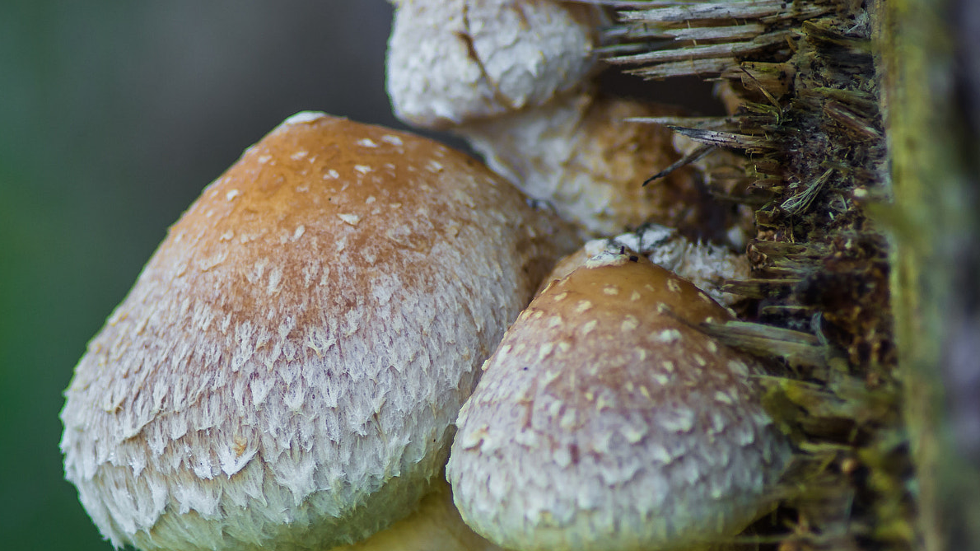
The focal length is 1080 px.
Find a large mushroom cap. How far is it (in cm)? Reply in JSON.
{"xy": [300, 347], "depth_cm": 11.4}
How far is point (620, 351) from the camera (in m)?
0.10
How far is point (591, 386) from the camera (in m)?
0.10
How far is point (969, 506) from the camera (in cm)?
7.0
